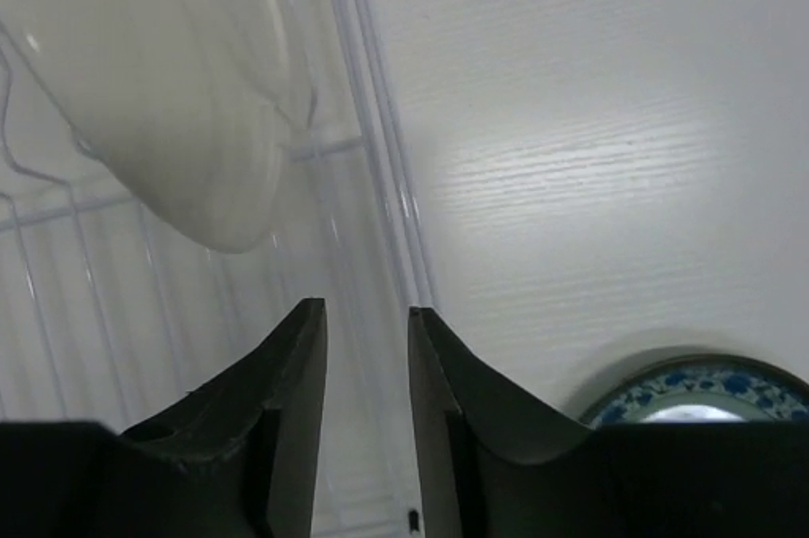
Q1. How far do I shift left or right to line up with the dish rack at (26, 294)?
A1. 18.0 centimeters to the left.

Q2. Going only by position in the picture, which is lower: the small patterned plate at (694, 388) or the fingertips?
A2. The small patterned plate at (694, 388).

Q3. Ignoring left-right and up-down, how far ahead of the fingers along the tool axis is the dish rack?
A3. Around 10.9 centimeters.

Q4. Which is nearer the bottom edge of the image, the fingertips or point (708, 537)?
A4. Point (708, 537).

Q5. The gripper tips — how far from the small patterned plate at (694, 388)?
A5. Around 22.4 centimeters.

